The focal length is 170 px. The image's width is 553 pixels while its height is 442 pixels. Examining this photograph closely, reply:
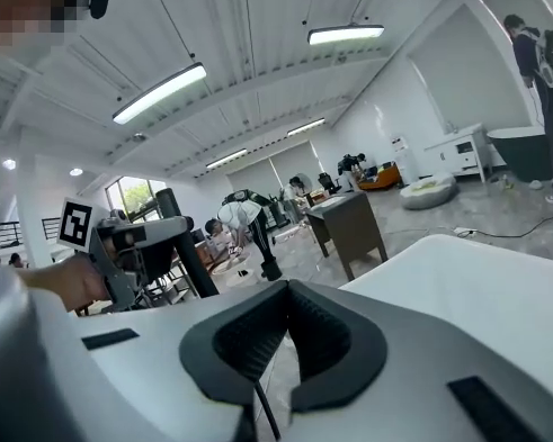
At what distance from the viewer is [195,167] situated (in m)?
4.194

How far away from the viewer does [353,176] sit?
4337mm

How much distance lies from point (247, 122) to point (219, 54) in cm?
205.1

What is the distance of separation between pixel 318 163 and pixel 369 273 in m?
4.418

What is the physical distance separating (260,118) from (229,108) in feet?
3.509

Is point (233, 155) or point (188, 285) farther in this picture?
point (233, 155)

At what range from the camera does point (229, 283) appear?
2.397 meters

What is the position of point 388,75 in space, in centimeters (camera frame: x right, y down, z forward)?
(233.2, -303.1, 238.5)

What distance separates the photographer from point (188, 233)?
10.10 inches

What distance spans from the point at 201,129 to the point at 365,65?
12.219 ft

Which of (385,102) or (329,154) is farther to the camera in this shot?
(329,154)

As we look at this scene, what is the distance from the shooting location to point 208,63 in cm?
150.1

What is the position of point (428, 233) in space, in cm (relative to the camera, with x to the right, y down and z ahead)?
(167.3, 18.7, 149.3)

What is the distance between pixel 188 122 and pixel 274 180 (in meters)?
2.653

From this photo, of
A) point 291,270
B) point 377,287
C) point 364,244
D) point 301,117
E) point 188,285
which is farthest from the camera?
point 301,117

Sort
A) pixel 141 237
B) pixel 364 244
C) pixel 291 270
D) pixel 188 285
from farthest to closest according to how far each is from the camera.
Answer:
pixel 188 285, pixel 291 270, pixel 364 244, pixel 141 237

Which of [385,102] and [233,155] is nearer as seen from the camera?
[385,102]

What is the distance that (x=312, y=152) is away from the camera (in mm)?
4564

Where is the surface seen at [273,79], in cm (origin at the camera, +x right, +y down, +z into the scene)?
(-9.1, -213.2, 207.1)

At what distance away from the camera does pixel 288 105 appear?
3.357 metres

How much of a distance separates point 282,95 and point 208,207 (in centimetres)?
338.1

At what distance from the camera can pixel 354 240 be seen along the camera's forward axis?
4.840 ft

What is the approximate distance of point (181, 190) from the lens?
4.473m
